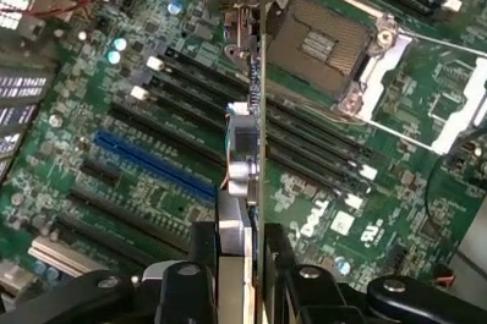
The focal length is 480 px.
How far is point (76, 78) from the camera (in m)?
0.315
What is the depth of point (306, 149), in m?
0.308
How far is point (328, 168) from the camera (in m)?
0.305
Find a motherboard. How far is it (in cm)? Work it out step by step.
Location: (119, 168)
Edge pixels: (52, 26), (466, 229)
Size in pixels = √((466 − 52)² + (229 − 26)²) = 461 px
Actual size ≈ 29.7 cm
Depth = focal length × actual size ÷ size in pixels = 480 × 29.7 ÷ 461 = 30.9 cm
